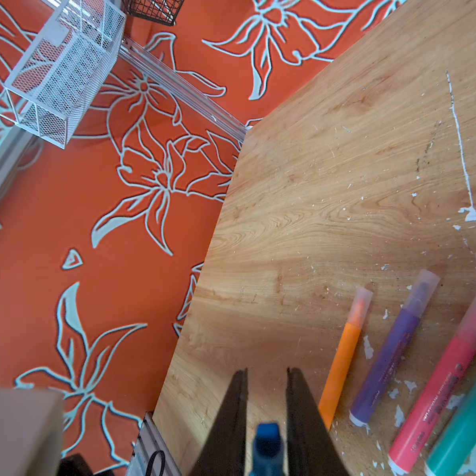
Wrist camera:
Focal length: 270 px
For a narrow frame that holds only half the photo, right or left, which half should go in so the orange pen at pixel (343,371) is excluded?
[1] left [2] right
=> [1] left
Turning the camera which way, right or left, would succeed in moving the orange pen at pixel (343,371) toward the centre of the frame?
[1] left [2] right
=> [2] right
